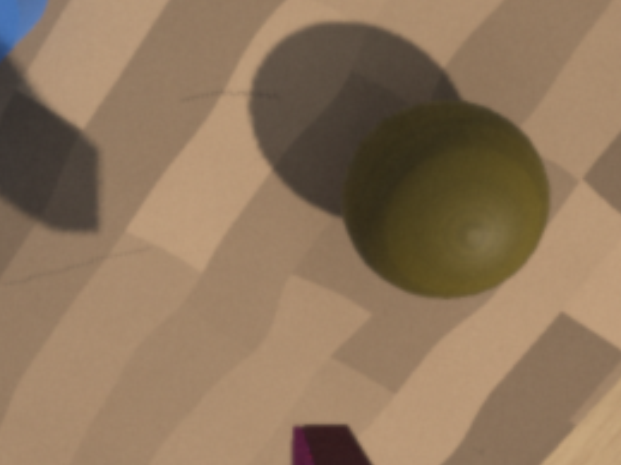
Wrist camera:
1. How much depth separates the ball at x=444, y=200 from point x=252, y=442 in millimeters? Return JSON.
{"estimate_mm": 58}
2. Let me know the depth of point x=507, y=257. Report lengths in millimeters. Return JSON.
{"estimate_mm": 179}
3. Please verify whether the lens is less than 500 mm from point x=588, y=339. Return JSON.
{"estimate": true}
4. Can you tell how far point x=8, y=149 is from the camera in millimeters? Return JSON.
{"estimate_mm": 196}
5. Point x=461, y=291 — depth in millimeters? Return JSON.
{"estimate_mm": 184}
